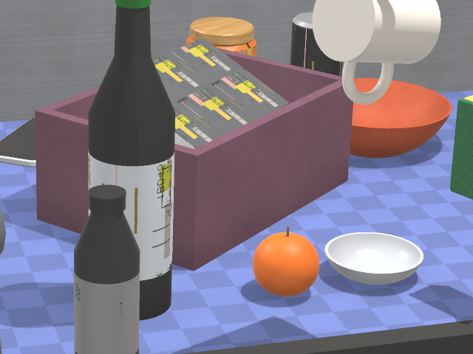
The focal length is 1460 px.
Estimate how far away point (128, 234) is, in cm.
115.8
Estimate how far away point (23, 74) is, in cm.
210.1
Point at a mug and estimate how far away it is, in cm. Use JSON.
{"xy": [375, 37], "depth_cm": 114.9}
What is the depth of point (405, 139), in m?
1.670
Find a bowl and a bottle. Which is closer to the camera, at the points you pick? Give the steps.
Bowl: pixel (373, 257), depth ~ 144.6 cm
Bottle: pixel (137, 150), depth ~ 125.3 cm
Depths: 125.3 < 144.6
Answer: bottle
